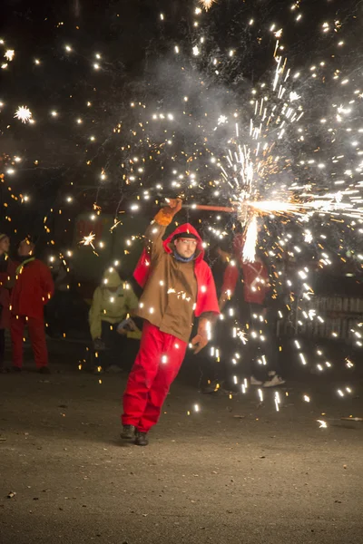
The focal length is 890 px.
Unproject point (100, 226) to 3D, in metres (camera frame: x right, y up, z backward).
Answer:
(-1.62, 0.91, -17.73)

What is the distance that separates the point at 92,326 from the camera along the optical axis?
41.5 ft

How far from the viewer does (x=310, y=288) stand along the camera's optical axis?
15453mm

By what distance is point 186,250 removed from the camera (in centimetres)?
781

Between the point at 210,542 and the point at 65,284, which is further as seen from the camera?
the point at 65,284

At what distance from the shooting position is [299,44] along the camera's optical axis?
46.2 ft

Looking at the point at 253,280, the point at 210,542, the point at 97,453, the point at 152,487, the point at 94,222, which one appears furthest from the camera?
the point at 94,222

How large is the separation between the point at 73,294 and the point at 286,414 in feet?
29.4

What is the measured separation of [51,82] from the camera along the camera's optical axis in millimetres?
16859

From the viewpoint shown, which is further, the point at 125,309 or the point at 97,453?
the point at 125,309

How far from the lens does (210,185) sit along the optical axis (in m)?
12.3

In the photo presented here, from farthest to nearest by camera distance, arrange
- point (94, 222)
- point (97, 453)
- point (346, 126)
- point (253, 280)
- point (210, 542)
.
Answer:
point (94, 222) > point (346, 126) > point (253, 280) > point (97, 453) > point (210, 542)

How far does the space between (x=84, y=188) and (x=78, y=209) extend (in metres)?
0.48

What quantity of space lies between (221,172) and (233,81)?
8.69 feet

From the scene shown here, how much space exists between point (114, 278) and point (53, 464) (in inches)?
261

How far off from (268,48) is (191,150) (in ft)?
7.52

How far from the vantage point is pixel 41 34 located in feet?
51.2

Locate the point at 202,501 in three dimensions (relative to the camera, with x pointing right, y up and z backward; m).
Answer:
(0.13, -1.40, -5.42)

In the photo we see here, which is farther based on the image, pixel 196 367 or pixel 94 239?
pixel 94 239

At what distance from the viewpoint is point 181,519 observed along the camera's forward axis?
16.3 ft

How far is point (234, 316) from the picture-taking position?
1113 cm

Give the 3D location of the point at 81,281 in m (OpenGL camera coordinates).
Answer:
(-2.01, -0.19, -17.84)

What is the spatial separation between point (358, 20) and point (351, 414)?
643 centimetres
